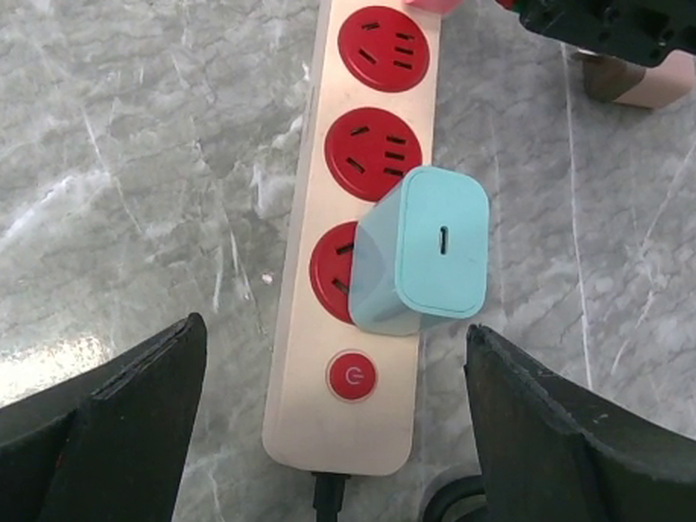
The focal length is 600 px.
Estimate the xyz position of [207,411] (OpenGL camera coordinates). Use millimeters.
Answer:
(-49, -53, -208)

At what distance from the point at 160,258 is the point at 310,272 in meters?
0.058

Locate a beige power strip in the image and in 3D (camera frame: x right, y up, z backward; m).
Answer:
[301,427], at (-0.015, -0.054, -0.192)

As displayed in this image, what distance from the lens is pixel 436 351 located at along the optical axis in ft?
0.776

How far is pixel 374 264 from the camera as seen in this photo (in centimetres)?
17.7

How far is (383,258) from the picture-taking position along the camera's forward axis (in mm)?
171

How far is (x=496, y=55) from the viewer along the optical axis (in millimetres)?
280

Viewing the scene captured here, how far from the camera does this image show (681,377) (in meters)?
0.265

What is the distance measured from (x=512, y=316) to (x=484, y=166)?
0.068 metres

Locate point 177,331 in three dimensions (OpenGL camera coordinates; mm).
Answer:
(-38, -16, -134)

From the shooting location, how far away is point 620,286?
0.879ft

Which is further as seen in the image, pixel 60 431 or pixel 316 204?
pixel 316 204

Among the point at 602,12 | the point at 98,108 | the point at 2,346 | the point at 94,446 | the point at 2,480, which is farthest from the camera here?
the point at 98,108

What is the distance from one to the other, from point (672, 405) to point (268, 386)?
18.2 cm

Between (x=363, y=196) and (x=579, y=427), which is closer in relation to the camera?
(x=579, y=427)

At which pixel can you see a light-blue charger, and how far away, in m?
(424,248), 0.165 m

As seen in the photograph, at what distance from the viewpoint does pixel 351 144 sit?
0.213m

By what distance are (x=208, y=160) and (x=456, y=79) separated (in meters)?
0.119

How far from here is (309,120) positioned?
224 mm
